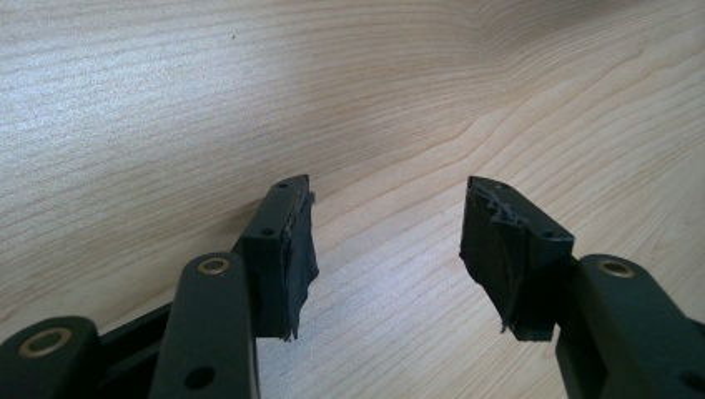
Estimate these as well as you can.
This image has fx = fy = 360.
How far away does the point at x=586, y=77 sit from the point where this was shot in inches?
7.7 inches

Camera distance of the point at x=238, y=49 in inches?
4.3 inches

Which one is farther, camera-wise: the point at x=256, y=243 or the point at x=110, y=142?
The point at x=110, y=142

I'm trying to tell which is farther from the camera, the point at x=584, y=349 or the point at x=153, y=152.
The point at x=153, y=152

